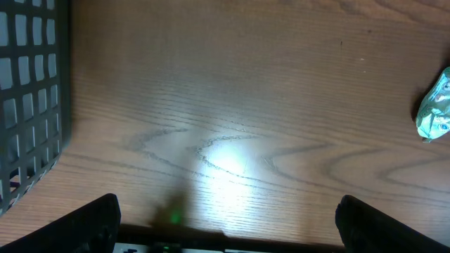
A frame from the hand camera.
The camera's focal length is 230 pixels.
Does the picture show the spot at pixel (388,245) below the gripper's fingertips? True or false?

True.

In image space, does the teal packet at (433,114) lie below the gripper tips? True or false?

False.

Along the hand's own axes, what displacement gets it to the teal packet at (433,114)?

Right by 0.272 metres, down by 0.045 metres, forward by 0.205 metres.

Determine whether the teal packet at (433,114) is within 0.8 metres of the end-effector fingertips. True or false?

True.

